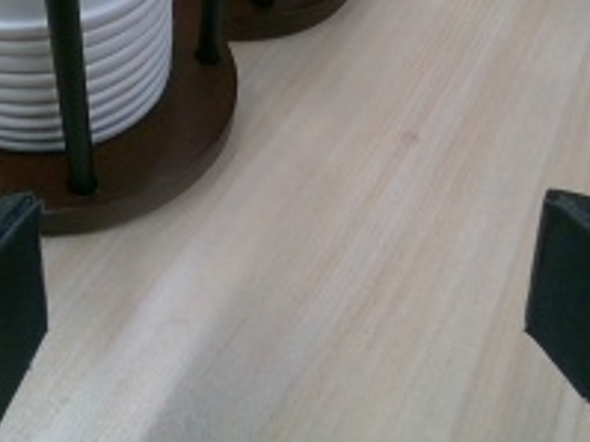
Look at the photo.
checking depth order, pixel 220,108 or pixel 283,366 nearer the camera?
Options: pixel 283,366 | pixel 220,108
pixel 283,366
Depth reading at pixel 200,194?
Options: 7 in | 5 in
7 in
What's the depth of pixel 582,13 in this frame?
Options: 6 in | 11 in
11 in
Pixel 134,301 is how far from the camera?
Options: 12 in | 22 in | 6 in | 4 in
6 in
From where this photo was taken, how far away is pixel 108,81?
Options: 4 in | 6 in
6 in
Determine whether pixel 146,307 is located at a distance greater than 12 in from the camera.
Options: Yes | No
No
